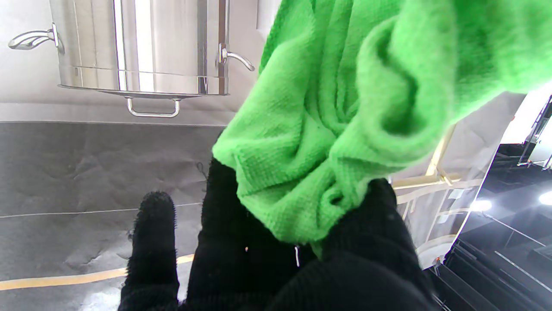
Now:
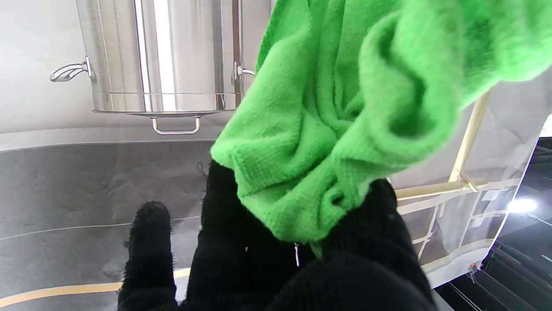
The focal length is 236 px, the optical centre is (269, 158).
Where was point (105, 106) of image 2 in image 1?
[73, 81]
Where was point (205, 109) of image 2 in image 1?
[186, 92]
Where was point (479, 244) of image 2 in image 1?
[443, 239]
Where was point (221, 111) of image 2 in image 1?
[203, 95]
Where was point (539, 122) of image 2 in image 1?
[502, 128]
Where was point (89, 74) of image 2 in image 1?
[56, 44]
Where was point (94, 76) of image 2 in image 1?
[62, 47]
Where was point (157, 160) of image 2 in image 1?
[131, 143]
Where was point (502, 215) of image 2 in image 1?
[464, 213]
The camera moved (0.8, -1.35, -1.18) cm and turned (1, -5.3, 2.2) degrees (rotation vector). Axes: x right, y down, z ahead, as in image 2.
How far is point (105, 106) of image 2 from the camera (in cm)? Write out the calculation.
In image 1: (73, 81)
Lens distortion: small
With the camera's turn undone = (73, 81) rotated by (-1, 5.3, -2.2) degrees = (106, 97)
Disparity in y = 97 - 106 = -9 px, too small to triangulate
Estimated depth: about 43.7 cm
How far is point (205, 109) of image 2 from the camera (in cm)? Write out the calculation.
In image 1: (186, 92)
Lens distortion: small
With the camera's turn undone = (186, 92) rotated by (-1, 5.3, -2.2) degrees = (208, 101)
Disparity in y = 101 - 109 = -8 px, too small to triangulate
Estimated depth: about 47.7 cm
